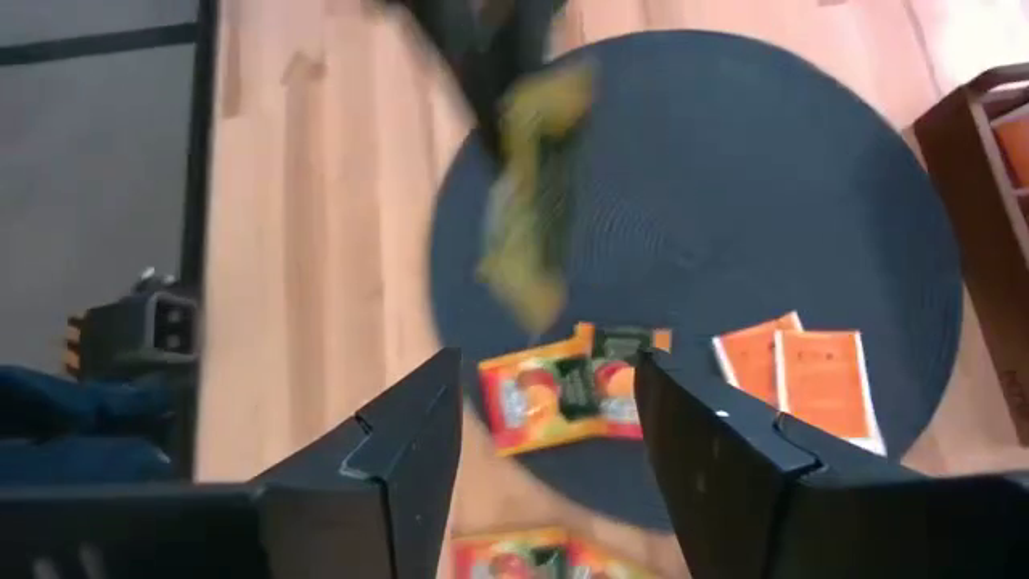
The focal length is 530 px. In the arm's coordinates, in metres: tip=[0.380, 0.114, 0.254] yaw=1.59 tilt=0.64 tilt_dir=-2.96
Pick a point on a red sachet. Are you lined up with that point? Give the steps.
Red sachet: pixel (560, 391)
Where the gripper would land if lowered vertically: (572, 416)
Gap right in the picture ~ -0.009 m
Gap up in the picture ~ 0.017 m
Picture right, in the arm's axes = (cos(yaw), sin(yaw)) = (cos(1.59), sin(1.59)) = (-0.019, 1.000)
Picture up, in the arm's axes = (-sin(yaw), cos(yaw)) = (-1.000, -0.019)
Move = gap right * picture right + gap up * picture up = -0.009 * (-0.019, 1.000) + 0.017 * (-1.000, -0.019) = (-0.017, -0.009) m
Target = tip + move = (0.380, 0.114) + (-0.017, -0.009) = (0.363, 0.105) m
Distance to move = sqrt((-0.017)**2 + (-0.009)**2) = 0.019 m
Lined up (within 0.02 m)? 0.019 < 0.02, so yes
